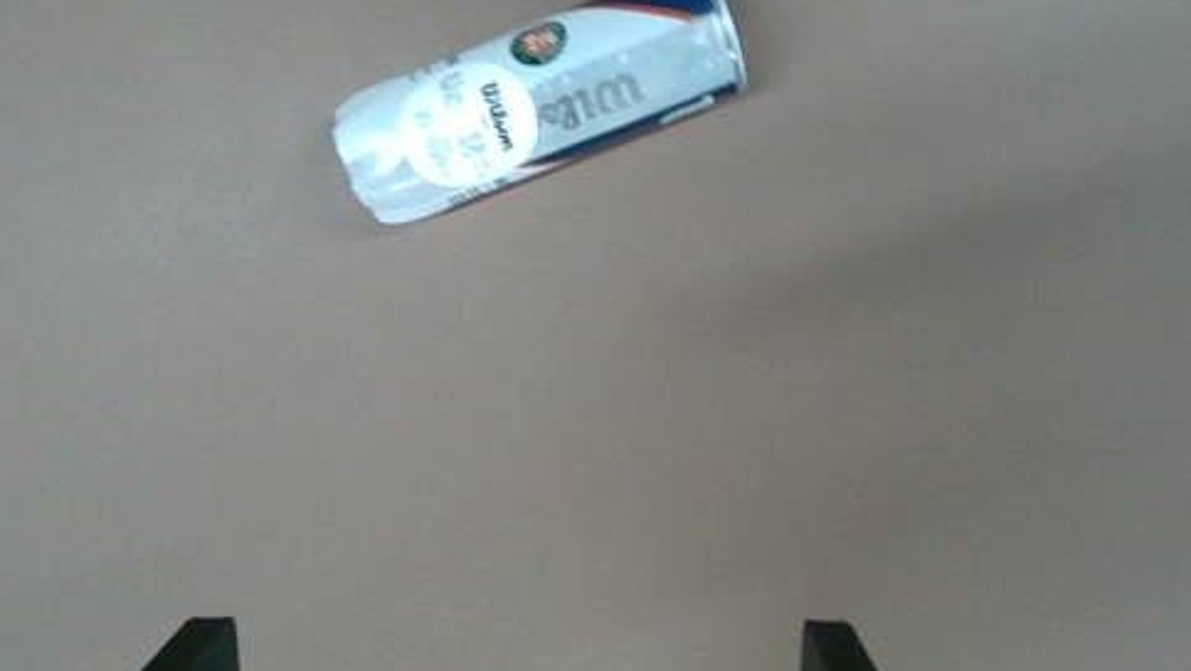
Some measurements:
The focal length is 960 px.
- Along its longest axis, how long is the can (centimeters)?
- I make the can about 20.9 centimeters.
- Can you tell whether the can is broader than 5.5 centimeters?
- Yes
